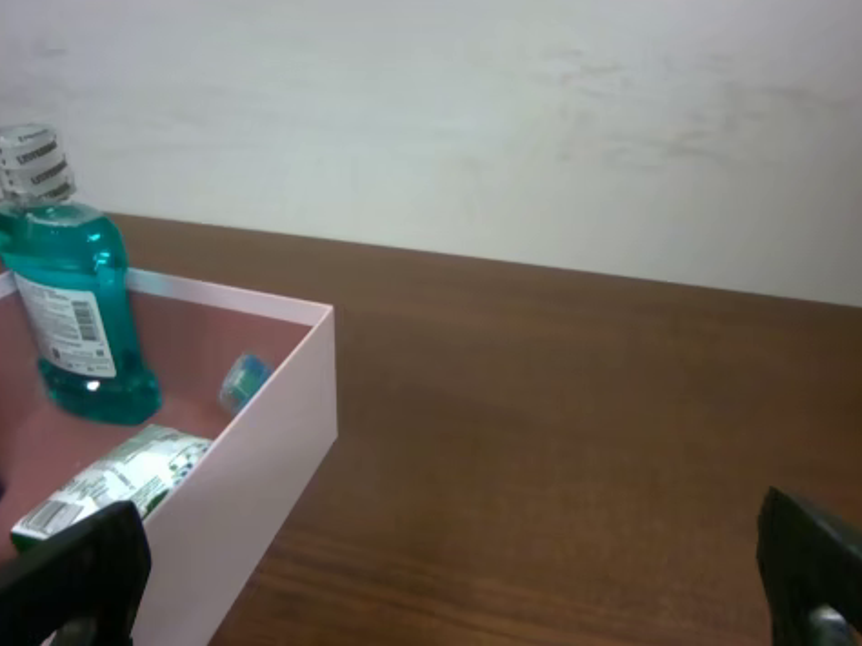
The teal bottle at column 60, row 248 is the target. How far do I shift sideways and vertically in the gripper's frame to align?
left by 0.191 meters / down by 0.022 meters
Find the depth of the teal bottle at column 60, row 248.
0.302 meters
